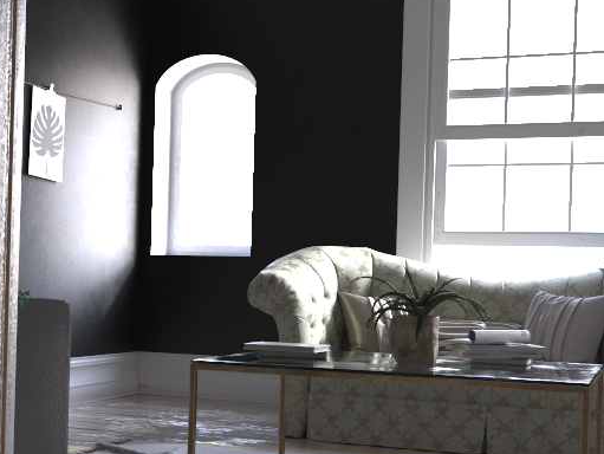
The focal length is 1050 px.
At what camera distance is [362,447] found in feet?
18.6

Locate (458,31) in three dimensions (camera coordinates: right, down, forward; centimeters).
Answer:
(106, -133, 737)

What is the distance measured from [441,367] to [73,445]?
2228 millimetres

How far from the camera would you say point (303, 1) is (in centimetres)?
783

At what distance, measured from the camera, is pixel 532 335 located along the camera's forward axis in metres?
6.20

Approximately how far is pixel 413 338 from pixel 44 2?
394 centimetres

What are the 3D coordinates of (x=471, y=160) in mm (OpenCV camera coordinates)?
(1153, -452, 7337)

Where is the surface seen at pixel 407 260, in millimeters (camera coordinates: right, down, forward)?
(680, 222, 6873)

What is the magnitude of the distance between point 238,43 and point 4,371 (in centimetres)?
687

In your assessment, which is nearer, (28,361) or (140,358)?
(28,361)

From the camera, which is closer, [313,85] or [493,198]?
[493,198]

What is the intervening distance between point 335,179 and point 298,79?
79 centimetres

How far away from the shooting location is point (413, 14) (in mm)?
7422

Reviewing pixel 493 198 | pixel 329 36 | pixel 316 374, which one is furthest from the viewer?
pixel 329 36

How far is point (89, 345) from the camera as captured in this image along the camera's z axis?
289 inches

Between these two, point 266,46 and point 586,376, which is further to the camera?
point 266,46

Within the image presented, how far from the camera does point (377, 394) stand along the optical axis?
19.0 feet

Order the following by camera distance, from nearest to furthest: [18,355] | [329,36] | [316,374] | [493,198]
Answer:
[18,355] < [316,374] < [493,198] < [329,36]

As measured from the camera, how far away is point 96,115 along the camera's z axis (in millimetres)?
7449

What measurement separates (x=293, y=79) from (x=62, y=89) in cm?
175

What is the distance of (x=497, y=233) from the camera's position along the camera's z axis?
7.23 metres

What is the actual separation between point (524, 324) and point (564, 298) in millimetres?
301

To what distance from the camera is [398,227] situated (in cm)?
735
